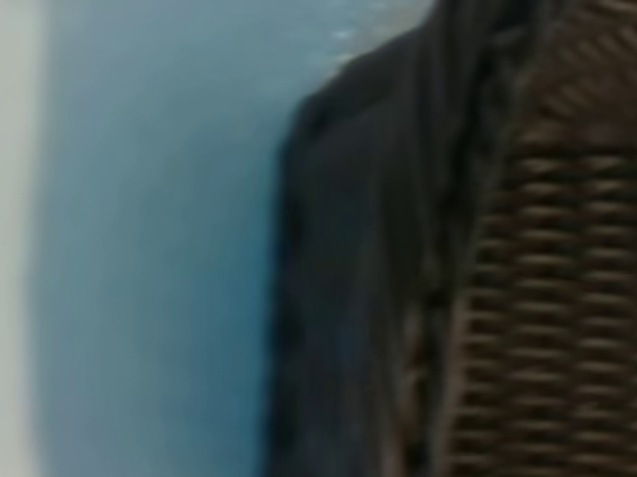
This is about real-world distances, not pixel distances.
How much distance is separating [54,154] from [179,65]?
0.113ft

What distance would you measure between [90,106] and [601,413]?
169mm

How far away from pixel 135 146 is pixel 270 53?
0.04m

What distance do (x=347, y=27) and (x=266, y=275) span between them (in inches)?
2.48

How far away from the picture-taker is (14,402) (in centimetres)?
20.3

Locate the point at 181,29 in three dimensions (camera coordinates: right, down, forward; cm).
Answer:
(-3.0, -4.6, 21.3)

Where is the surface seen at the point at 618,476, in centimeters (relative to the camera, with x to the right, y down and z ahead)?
(8.4, 6.7, 28.7)

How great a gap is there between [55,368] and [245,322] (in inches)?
1.87

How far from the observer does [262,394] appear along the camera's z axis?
23.8 cm

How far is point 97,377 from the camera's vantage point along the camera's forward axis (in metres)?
0.21

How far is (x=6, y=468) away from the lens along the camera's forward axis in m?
0.20

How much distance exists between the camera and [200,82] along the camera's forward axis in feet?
0.71

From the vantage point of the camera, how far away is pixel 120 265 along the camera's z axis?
0.21m

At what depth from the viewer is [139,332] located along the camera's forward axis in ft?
0.71

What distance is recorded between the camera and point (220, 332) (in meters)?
0.23

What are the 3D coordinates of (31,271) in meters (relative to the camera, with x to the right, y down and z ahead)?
(-0.060, 0.007, 0.201)

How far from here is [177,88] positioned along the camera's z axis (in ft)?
0.70

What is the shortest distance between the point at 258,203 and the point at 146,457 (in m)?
0.06
